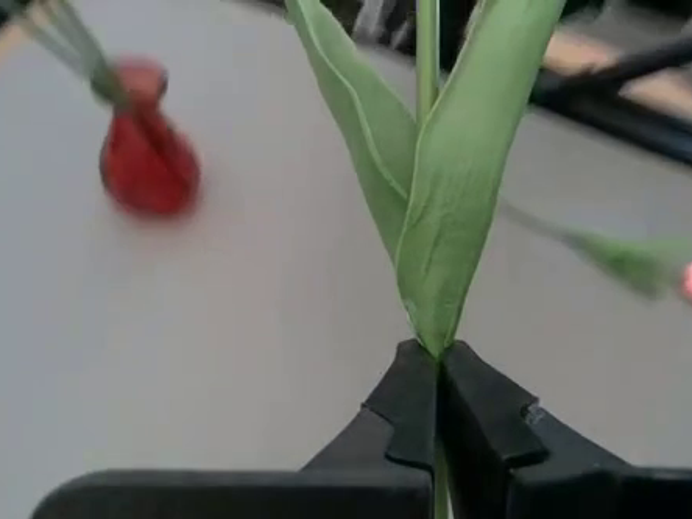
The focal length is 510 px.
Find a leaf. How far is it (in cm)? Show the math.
Pixel: (473, 119)
Endpoints: (416, 151), (500, 179)
Apparent size = √((500 − 416)² + (179 − 151)²) = 89 px
Actual size ≈ 1.8 cm
Distance from the camera = focal length × actual size / apparent size = 510 × 1.8 / 89 = 10.3 cm
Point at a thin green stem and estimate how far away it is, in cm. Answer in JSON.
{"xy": [429, 56], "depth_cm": 11.2}
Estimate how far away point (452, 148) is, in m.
0.10
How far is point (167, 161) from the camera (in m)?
0.35
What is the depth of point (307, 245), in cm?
39.3
